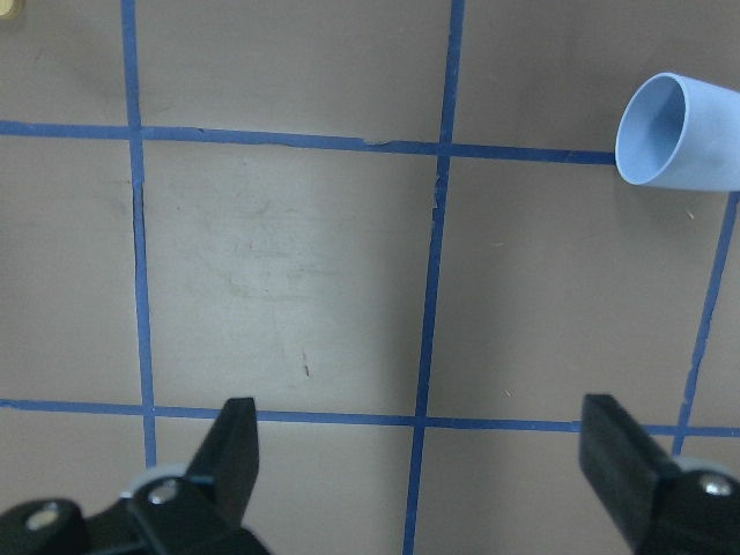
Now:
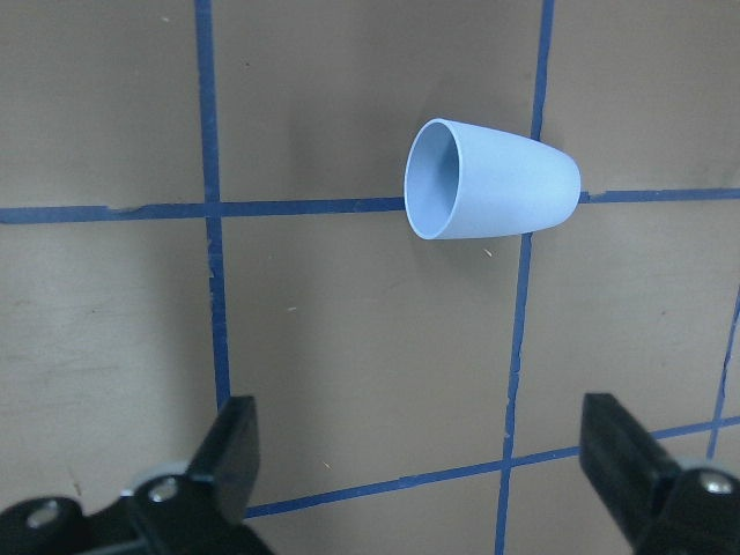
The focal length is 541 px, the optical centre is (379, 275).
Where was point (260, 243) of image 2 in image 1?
[479, 182]
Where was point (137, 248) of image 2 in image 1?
[381, 176]
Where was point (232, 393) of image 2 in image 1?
[437, 311]
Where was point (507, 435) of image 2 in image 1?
[685, 401]
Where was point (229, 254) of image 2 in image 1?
[452, 189]
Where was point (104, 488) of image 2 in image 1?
[326, 372]
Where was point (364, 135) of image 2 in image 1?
[584, 92]
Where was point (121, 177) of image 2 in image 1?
[378, 116]
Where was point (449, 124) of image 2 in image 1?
[677, 77]
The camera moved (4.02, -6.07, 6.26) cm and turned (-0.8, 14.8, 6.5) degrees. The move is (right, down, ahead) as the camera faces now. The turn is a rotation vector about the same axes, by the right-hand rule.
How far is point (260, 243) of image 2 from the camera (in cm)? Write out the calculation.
In image 1: (479, 182)
Lens distortion: small
Corrected for the turn = (479, 182) rotated by (0.8, -14.8, -6.5) degrees = (327, 173)
Parallax in y = 173 − 243 = -70 px
Pixels from centre = 173 − 275 = -102 px
Depth = (focal length × move down − pixels from centre × move ahead) / parallax = (541 × (-6.07) − (-102) × 6.26) / (-70) = (-3283.87 − (-638.52)) / (-70) = -2645.35 / (-70) = 37.8 cm
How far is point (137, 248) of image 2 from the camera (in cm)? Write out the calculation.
In image 1: (381, 176)
Lens distortion: small
Corrected for the turn = (381, 176) rotated by (0.8, -14.8, -6.5) degrees = (226, 173)
Parallax in x = 226 − 137 = 89 px
Pixels from centre = 226 − 379 = -153 px
Depth = (focal length × move right − pixels from centre × move ahead) / parallax = (541 × 4.02 − (-153) × 6.26) / 89 = (2174.82 − (-957.78)) / 89 = 3132.6 / 89 = 35.2 cm
